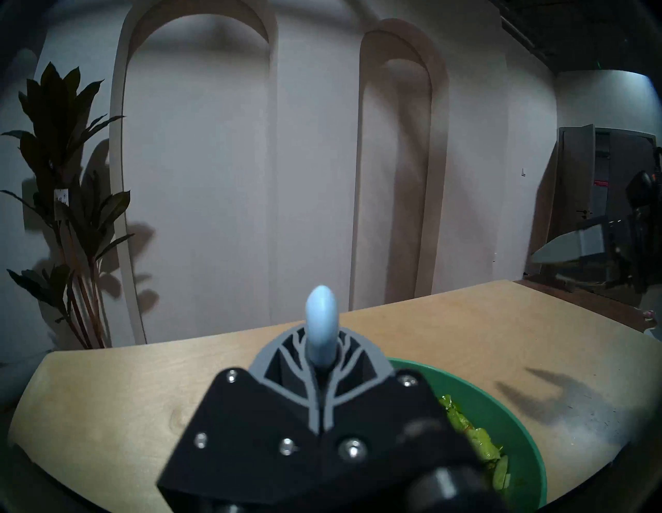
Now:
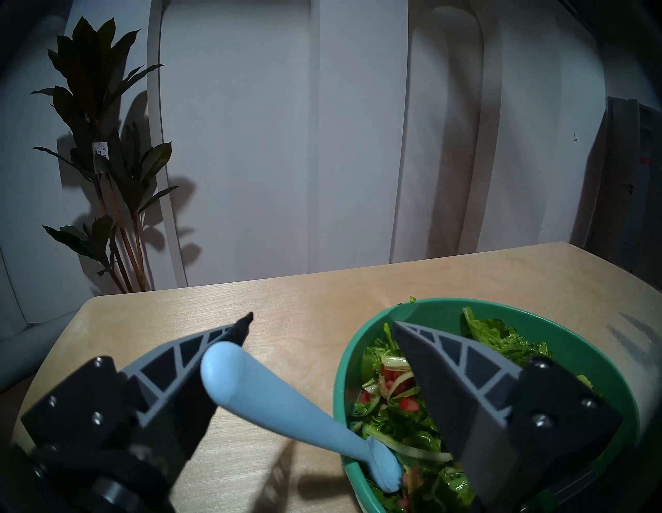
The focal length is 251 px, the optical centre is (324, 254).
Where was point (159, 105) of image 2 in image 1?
[120, 154]
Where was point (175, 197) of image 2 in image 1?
[133, 244]
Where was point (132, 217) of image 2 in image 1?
[89, 264]
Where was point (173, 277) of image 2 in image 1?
[129, 324]
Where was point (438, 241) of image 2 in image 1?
[396, 279]
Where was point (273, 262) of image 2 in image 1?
[233, 307]
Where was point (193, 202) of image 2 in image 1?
[151, 248]
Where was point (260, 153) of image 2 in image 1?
[219, 201]
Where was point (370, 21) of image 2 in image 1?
[324, 78]
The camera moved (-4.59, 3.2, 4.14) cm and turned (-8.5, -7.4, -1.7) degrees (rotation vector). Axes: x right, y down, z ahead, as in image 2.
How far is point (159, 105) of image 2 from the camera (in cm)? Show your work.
Same point in image 1: (120, 154)
Lens distortion: too large to triangulate
Estimated depth ≈ 113.1 cm
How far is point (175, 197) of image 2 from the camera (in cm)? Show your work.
Same point in image 1: (133, 244)
Lens distortion: too large to triangulate
Estimated depth ≈ 133.7 cm
